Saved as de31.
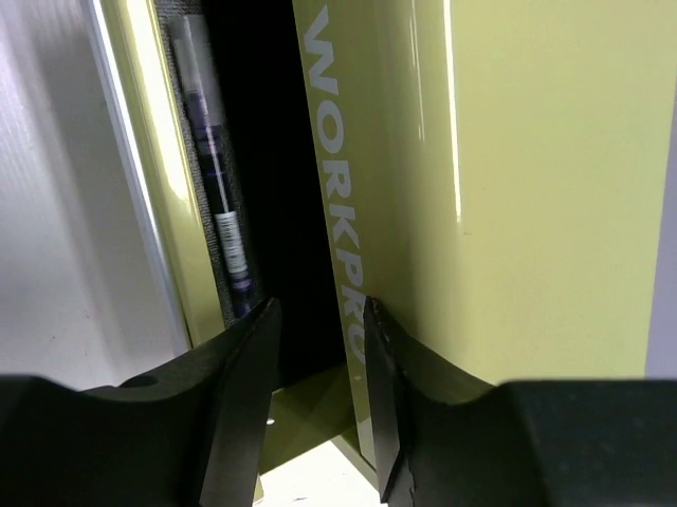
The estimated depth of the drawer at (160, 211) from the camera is 136 millimeters.
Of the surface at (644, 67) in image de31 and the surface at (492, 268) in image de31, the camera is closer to the surface at (492, 268) in image de31.
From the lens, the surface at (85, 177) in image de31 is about 241 millimeters away.
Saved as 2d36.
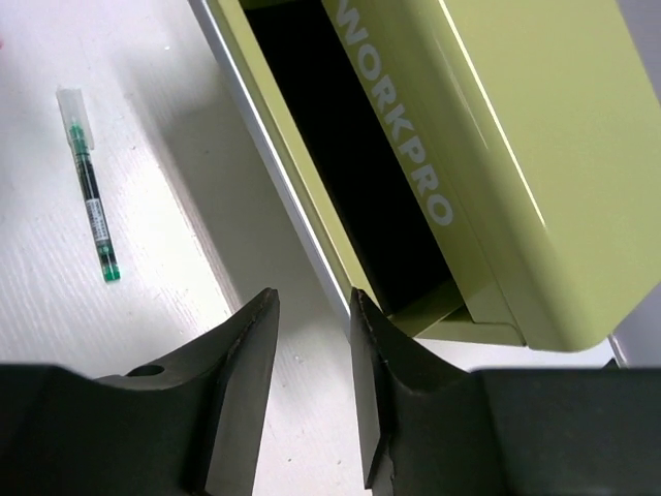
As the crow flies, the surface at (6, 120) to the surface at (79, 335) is 156 millimeters.
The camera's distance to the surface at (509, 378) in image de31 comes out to 147 millimeters.
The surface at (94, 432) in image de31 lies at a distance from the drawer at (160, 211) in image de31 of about 105 millimeters.
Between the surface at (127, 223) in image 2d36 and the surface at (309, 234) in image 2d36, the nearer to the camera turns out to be the surface at (309, 234) in image 2d36.
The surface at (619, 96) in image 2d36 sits 215 millimeters from the camera.
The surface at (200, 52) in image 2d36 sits 337 millimeters from the camera.
